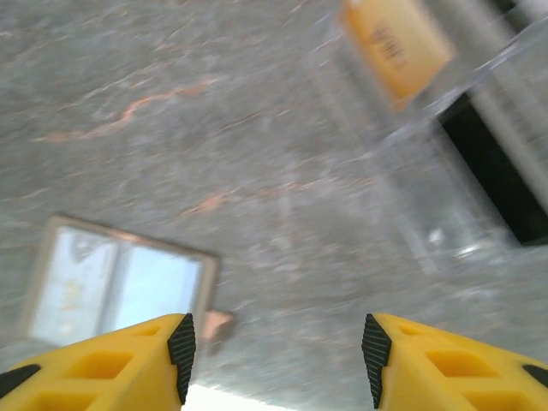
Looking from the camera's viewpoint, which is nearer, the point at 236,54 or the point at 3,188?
the point at 236,54

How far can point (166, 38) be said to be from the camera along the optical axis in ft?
0.969

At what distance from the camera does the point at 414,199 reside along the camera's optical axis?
9.51 inches

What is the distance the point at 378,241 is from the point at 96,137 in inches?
10.14

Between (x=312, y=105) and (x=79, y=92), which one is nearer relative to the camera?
(x=312, y=105)

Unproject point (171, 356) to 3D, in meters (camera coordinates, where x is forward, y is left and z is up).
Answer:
(0.076, 0.024, -0.035)

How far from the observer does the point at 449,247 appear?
23.4cm

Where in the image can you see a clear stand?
(445, 214)

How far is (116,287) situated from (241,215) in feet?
0.384

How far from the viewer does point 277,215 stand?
26.1 centimetres

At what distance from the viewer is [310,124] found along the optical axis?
26.4 centimetres

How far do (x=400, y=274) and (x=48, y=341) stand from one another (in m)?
0.291

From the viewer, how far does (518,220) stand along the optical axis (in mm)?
177

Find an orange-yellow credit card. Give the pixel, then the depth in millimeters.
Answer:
(394, 46), 205 millimeters

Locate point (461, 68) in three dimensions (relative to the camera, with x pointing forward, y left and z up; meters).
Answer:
(0.182, -0.101, 0.074)

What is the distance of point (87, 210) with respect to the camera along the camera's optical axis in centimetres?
29.1

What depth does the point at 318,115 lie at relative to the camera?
26.4 cm

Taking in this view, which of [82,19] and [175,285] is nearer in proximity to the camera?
[175,285]

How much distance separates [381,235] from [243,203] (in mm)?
108
